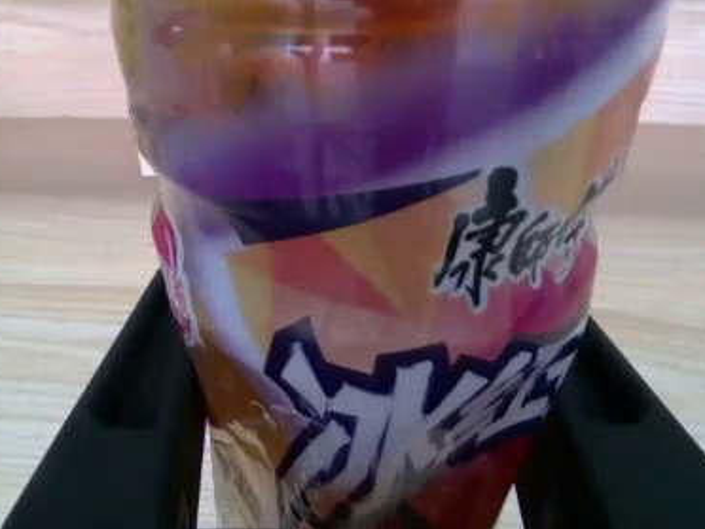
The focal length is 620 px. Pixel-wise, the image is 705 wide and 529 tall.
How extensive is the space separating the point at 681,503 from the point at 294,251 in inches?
2.04

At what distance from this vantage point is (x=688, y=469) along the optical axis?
0.253ft

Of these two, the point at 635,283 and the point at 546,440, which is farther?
the point at 635,283

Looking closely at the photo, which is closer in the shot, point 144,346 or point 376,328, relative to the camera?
point 376,328

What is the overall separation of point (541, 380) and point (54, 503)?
0.060 m

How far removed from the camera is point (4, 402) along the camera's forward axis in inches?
8.96

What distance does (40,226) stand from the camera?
1.094ft

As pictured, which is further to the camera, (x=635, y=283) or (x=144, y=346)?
(x=635, y=283)

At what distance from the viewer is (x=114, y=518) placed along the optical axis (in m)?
0.066

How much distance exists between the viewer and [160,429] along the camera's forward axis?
0.256 feet

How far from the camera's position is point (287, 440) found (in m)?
0.078

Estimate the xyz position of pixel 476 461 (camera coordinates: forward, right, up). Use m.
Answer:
(0.082, 0.016, -0.026)

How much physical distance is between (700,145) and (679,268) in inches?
5.54

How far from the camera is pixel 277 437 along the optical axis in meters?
0.078

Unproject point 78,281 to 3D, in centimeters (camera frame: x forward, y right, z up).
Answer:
(29.1, -13.4, -0.8)

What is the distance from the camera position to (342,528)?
0.274 feet

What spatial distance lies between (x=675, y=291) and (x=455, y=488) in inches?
9.62
